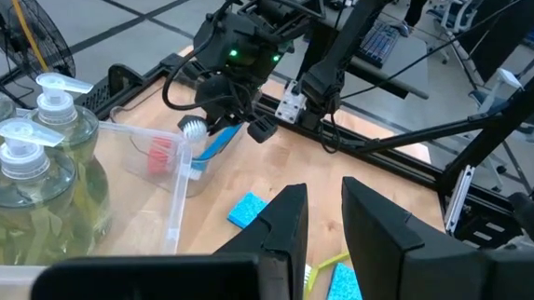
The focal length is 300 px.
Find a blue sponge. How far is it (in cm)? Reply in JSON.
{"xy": [250, 206], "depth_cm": 50.8}
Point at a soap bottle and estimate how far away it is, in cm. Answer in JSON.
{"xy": [49, 236], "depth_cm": 27.0}
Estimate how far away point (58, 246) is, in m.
0.285
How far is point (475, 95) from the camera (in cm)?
247.4
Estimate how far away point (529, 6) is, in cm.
350.3
